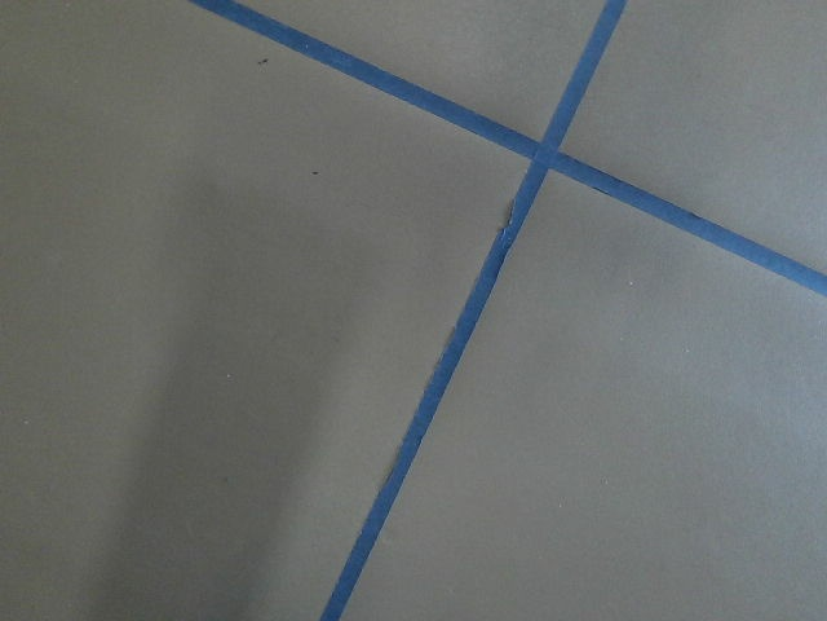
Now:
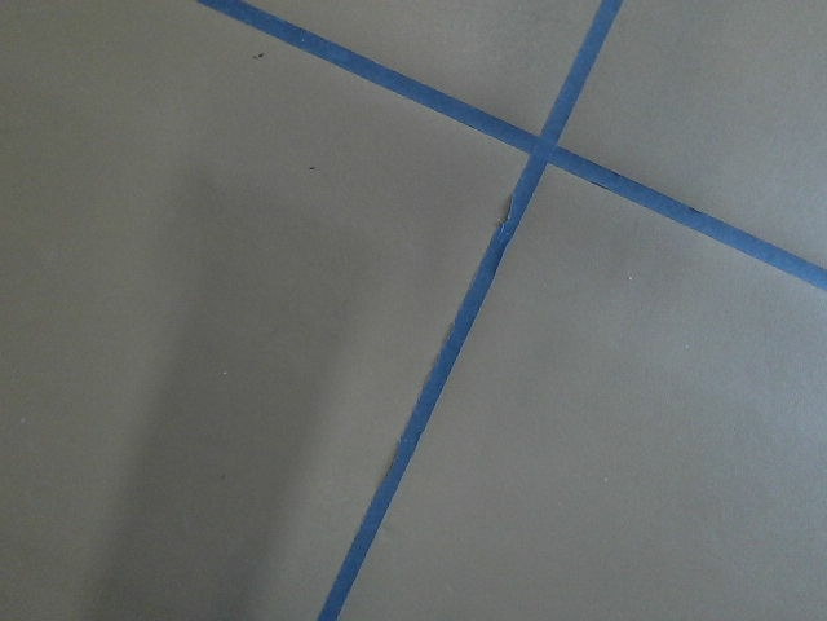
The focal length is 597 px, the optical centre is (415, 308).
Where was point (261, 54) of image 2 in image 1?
[265, 60]
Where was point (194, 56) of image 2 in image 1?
[199, 61]
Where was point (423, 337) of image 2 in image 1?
[425, 340]
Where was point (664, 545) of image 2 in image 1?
[664, 548]
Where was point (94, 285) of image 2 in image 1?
[99, 288]
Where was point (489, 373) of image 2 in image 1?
[490, 377]
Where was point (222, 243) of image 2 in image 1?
[226, 247]
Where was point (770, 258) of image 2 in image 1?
[770, 263]
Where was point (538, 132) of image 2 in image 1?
[540, 138]
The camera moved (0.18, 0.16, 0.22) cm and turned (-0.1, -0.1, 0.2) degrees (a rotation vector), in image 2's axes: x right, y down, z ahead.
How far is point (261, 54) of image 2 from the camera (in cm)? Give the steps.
In image 1: (265, 60)
Lens distortion: small
With the camera's turn undone = (265, 60) rotated by (0.1, 0.1, -0.2) degrees = (265, 59)
Shift in y = 59 − 54 = 5 px, too small to triangulate
Depth by eye ≈ 32.4 cm
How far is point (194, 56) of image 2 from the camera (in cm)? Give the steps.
In image 1: (199, 61)
Lens distortion: small
With the camera's turn undone = (199, 61) rotated by (0.1, 0.1, -0.2) degrees = (199, 61)
Shift in x = 199 − 194 = 5 px, too small to triangulate
Depth by eye ≈ 32.1 cm
